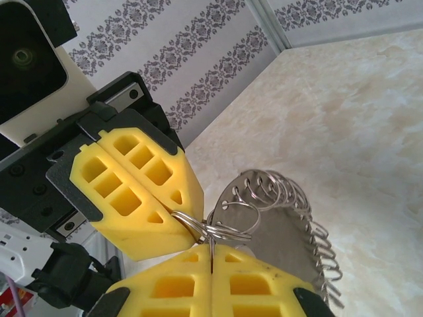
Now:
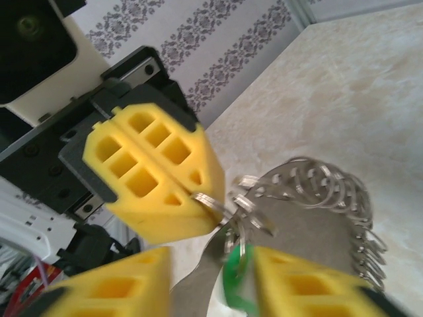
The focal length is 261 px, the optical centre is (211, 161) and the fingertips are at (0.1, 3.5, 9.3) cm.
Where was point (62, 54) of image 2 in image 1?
[50, 78]
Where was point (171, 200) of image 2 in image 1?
[154, 218]
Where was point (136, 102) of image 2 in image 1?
[121, 126]
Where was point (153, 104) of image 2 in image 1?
[137, 128]
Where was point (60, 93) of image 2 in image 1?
[47, 115]
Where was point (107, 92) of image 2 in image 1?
[94, 115]
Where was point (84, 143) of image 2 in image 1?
[71, 164]
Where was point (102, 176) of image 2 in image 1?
[87, 195]
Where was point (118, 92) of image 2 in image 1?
[105, 115]
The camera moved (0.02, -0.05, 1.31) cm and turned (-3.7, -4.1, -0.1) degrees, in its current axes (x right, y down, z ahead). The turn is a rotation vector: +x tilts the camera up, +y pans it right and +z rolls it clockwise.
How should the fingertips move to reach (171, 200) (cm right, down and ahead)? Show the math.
Match in image 1: (154, 218)
Lens distortion: small
Corrected for the turn = (154, 218) rotated by (3.7, 4.1, 0.1) degrees = (174, 200)
Disparity in x = 174 - 171 = 3 px, too small to triangulate
Estimated depth ≈ 10.0 cm
Right of the camera = (x - centre x) · depth / focal length = (171 - 211) · 10.0 / 261 = -1.5 cm
Down from the camera = (y - centre y) · depth / focal length = (200 - 161) · 10.0 / 261 = 1.5 cm
Offset = (right, down, depth) - fingertips = (-1.5, 1.5, 10.0) - (0.1, 3.5, 9.3) = (-1.6, -2.0, 0.7) cm
Would the fingertips close on that exact spot? maybe
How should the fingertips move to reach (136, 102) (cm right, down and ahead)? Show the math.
Match in image 1: (121, 126)
Lens distortion: small
Corrected for the turn = (121, 126) rotated by (3.7, 4.1, 0.1) degrees = (141, 109)
Disparity in y = 109 - 102 = 7 px, too small to triangulate
Estimated depth ≈ 11.9 cm
Right of the camera = (x - centre x) · depth / focal length = (136 - 211) · 11.9 / 261 = -3.4 cm
Down from the camera = (y - centre y) · depth / focal length = (102 - 161) · 11.9 / 261 = -2.7 cm
Offset = (right, down, depth) - fingertips = (-3.4, -2.7, 11.9) - (0.1, 3.5, 9.3) = (-3.5, -6.2, 2.6) cm
Would the fingertips close on that exact spot? no
